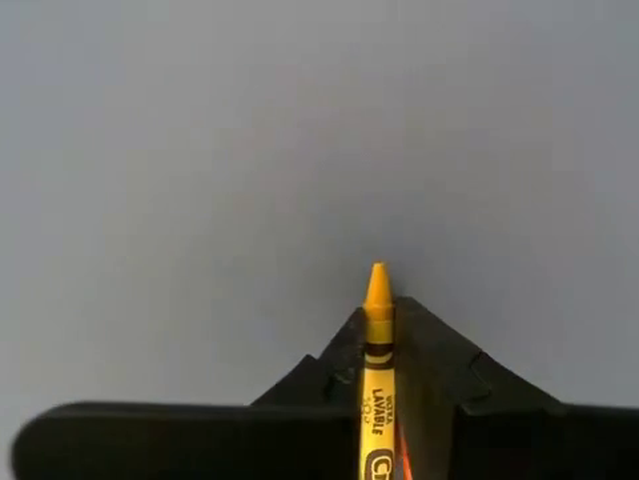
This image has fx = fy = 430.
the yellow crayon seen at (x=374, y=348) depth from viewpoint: 4 inches.
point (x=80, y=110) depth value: 4 inches.
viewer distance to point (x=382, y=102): 4 inches.
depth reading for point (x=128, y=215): 4 inches.
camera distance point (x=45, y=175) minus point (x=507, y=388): 2 inches.
